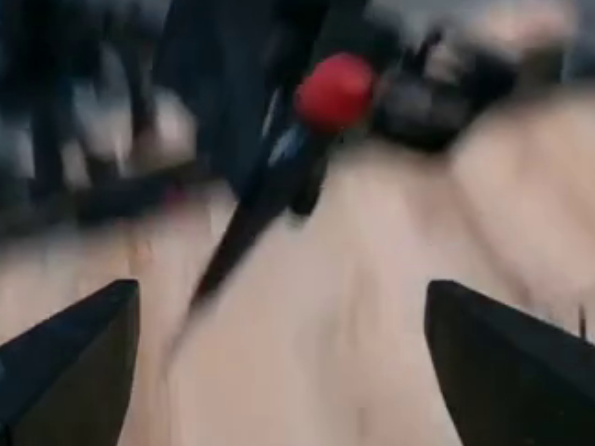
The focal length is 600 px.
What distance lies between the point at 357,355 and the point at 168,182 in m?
0.272

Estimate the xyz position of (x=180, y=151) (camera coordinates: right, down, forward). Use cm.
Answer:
(-13.0, -7.9, 64.1)

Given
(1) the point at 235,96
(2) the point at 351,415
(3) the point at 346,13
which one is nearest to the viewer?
(1) the point at 235,96

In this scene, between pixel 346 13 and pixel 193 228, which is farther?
pixel 193 228

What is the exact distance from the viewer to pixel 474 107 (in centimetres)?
23.9

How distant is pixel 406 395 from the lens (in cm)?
42.7

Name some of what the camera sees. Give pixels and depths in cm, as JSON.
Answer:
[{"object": "screwdriver", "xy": [285, 156], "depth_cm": 16.2}]

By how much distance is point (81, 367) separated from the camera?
2.85 inches

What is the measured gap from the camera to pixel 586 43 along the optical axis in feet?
2.052

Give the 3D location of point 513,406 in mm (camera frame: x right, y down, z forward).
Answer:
(28, 24, 84)

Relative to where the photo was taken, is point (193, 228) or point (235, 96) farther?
point (193, 228)

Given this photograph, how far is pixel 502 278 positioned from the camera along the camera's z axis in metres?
0.478

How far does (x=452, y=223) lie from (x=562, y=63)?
22.6cm

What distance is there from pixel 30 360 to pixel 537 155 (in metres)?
0.558

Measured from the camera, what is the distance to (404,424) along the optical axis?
0.413m

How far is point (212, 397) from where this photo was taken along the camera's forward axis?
0.451 m

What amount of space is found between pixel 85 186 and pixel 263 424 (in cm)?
29.7

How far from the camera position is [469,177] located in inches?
22.01
